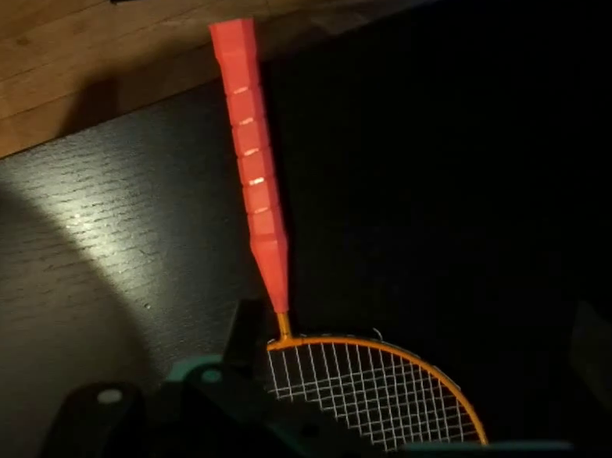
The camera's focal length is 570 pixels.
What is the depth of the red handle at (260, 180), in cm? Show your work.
Real span ~ 19.9 cm
Opposite edges: (230, 20), (286, 311)
Span in the image = sqrt((286 - 230)**2 + (311 - 20)**2) = 296 px
Depth = focal length * real span / span in the image = 570 * 19.9 / 296 = 38.3 cm
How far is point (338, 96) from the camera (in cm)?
39.7
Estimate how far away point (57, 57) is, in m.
1.16
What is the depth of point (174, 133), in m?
0.40
